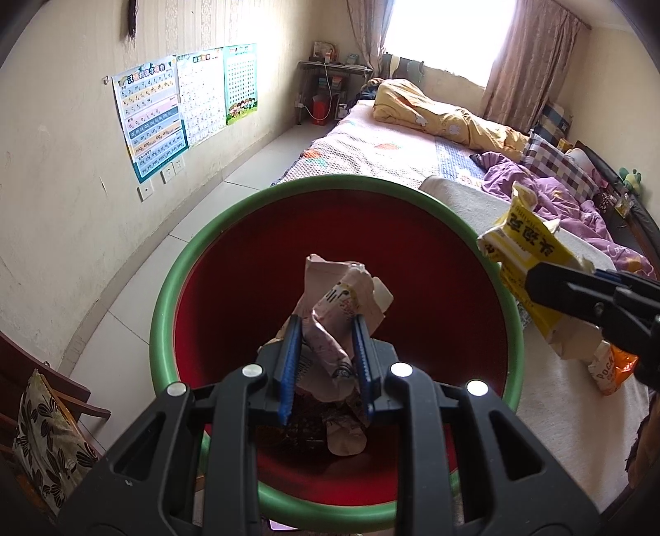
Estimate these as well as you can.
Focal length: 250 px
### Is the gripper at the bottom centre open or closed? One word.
Open

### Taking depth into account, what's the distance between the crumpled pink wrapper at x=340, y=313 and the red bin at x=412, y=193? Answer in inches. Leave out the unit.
5.4

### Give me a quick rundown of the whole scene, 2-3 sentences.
The camera looks down into a round container with a red inside and a green rim, with crumpled paper-like trash at the bottom. Behind it is a bedroom with an unmade bed, a bright curtained window and charts on the left wall. On the right, a second dark gripper is next to a yellow wrapper.

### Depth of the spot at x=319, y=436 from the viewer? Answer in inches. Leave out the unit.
8.7

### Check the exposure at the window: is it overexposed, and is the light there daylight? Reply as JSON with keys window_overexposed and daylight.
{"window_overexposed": true, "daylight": true}

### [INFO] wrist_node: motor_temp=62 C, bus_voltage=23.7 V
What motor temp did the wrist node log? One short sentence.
The wrist node logged a motor temp of 62 C.

